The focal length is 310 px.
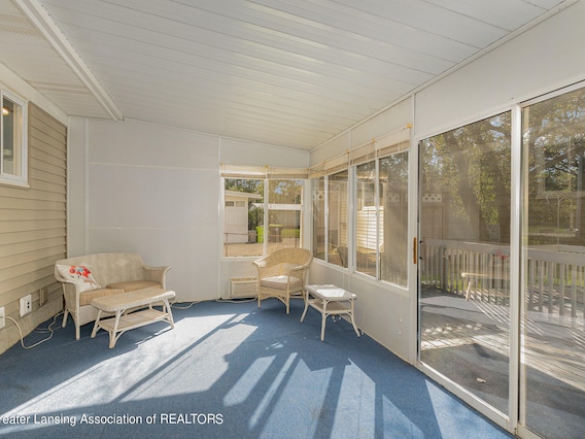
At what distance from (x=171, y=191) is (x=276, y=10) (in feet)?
11.5

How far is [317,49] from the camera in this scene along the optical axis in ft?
7.75

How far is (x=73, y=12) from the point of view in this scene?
7.05ft

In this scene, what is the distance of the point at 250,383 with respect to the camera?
2506 millimetres

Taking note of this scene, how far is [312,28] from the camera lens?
2.10 m

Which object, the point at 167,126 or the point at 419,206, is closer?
the point at 419,206

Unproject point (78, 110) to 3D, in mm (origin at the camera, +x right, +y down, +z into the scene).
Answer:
(-2900, -1473, 4099)

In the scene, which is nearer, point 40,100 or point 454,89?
point 454,89

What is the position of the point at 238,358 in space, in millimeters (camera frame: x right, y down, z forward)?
(-523, 1334, 2949)

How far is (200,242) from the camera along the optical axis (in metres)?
4.97

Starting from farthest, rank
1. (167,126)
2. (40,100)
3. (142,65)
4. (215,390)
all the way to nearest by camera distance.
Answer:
(167,126), (40,100), (142,65), (215,390)

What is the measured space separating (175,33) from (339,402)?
302 centimetres

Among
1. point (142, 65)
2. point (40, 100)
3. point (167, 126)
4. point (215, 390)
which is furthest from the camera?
point (167, 126)

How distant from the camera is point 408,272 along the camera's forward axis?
119 inches

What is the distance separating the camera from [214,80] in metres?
3.09

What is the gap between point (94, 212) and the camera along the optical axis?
4.46m

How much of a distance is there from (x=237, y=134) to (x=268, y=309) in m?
2.76

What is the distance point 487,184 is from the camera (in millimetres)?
2295

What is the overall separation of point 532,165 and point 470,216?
575 millimetres

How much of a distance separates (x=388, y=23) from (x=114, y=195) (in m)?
4.25

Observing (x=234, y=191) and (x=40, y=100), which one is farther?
(x=234, y=191)

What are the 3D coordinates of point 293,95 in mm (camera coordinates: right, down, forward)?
(3, -1320, 3271)

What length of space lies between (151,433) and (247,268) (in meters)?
3.36
